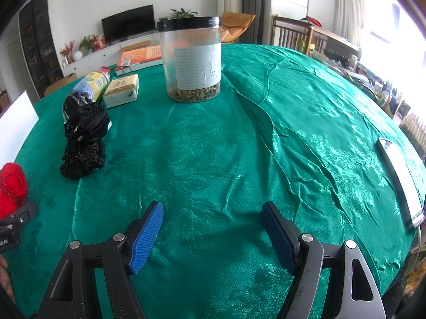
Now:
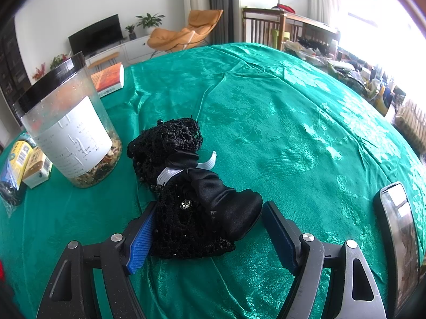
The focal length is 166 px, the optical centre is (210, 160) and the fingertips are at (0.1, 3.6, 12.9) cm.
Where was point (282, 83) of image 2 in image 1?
[315, 77]
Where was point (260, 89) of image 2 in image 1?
[302, 77]
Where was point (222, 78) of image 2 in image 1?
[275, 67]
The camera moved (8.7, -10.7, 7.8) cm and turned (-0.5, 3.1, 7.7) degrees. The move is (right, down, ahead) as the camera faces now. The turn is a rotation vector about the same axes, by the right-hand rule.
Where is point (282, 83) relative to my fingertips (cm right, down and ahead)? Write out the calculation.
Match in image 1: (315, 77)
Lens distortion: too large to triangulate
Depth by eye ≈ 24.4 cm
Right of the camera ≈ 12.4 cm
Down from the camera ≈ -13.2 cm
From the fingertips = (right, down, depth) - fingertips = (12.4, -13.2, 24.4) - (0.1, 3.6, 12.9) = (12.3, -16.8, 11.5) cm
Would closing now pinch that exact spot? no
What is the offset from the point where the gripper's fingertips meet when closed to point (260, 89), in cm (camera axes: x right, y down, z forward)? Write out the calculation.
Match in image 1: (302, 77)
Lens distortion: too large to triangulate
Depth by eye ≈ 23.1 cm
Right of the camera ≈ 7.7 cm
Down from the camera ≈ -10.9 cm
From the fingertips = (right, down, depth) - fingertips = (7.7, -10.9, 23.1) - (0.1, 3.6, 12.9) = (7.6, -14.5, 10.2) cm
Would closing now pinch that exact spot? no
